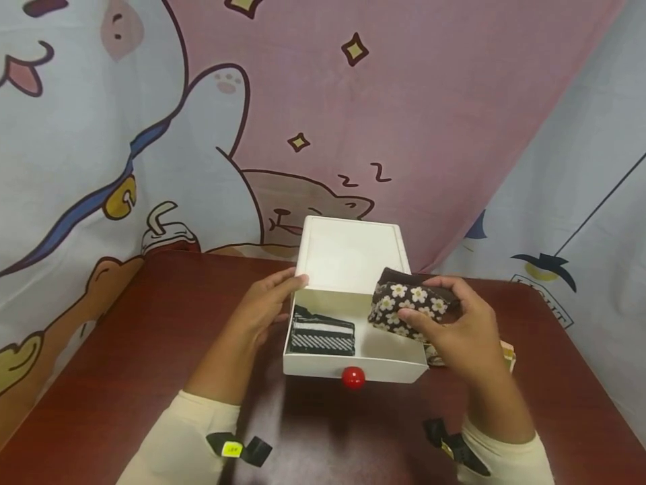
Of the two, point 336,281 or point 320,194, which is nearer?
point 336,281

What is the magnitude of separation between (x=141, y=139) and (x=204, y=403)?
508 mm

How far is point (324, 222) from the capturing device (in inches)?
23.36

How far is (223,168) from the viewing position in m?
0.640

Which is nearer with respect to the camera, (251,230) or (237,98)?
(237,98)

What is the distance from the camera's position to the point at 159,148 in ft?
2.032

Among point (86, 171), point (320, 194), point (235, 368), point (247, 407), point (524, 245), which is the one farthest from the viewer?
point (524, 245)

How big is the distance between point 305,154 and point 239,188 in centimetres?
16.7

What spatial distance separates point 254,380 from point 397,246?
1.188 feet

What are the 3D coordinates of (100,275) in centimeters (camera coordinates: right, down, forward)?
(-39.0, 6.4, 57.3)

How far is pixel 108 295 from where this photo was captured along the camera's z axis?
2.056ft

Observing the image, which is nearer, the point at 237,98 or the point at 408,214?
the point at 237,98

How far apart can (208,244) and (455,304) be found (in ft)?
2.058

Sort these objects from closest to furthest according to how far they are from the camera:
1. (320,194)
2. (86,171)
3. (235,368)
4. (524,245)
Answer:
(235,368), (86,171), (320,194), (524,245)

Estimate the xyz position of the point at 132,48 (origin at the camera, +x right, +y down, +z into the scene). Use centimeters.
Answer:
(-28.9, -32.7, 49.7)

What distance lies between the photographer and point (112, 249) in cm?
58.5

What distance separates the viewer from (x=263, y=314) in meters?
0.414

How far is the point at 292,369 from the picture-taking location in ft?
1.341

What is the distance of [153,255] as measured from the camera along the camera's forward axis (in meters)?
0.807

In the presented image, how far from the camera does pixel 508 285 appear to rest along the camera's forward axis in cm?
83.3

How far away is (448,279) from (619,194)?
521 millimetres

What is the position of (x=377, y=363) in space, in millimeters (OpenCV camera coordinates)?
(71, 174, 407)

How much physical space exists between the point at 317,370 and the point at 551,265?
27.10 inches
